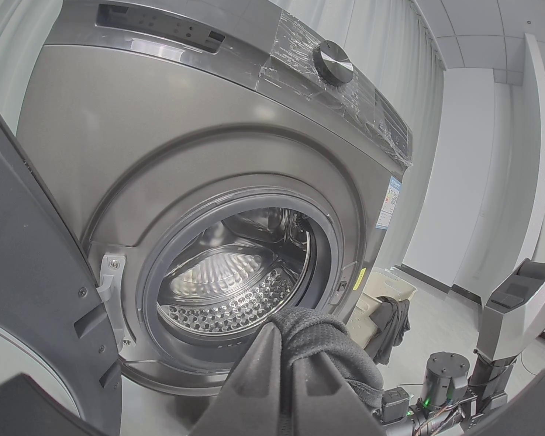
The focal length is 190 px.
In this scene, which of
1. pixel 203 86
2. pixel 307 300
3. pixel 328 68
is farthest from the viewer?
pixel 307 300

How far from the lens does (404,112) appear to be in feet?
4.14

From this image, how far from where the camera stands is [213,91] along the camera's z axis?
6.15 inches

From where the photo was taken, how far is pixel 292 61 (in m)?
0.17

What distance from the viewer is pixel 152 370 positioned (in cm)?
21.2

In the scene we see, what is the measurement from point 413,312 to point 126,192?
1.78 metres

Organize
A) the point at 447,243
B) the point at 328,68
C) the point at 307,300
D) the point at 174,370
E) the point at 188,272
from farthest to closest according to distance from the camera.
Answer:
1. the point at 447,243
2. the point at 188,272
3. the point at 307,300
4. the point at 174,370
5. the point at 328,68

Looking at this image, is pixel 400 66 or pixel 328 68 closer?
pixel 328 68

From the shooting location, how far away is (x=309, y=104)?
0.679 ft

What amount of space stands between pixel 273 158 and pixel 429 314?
1.81 metres

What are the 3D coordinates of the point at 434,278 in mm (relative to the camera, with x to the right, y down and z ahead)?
(1960, 729, 1806)

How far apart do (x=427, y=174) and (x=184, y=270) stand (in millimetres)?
2565

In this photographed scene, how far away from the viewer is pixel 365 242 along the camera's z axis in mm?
368

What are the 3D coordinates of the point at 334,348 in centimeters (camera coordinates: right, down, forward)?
(2.5, 5.4, 6.8)

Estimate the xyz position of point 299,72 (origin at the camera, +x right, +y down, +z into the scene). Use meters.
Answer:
(0.028, -0.161, 0.180)

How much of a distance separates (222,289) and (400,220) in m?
1.92

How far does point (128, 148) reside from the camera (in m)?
0.14

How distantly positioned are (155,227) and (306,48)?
10.45 inches

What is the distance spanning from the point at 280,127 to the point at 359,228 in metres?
0.25

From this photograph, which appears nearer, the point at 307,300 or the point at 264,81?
the point at 264,81

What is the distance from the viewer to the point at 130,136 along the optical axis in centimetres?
13.6

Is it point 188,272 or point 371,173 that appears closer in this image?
point 371,173

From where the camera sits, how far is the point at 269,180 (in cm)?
22.9
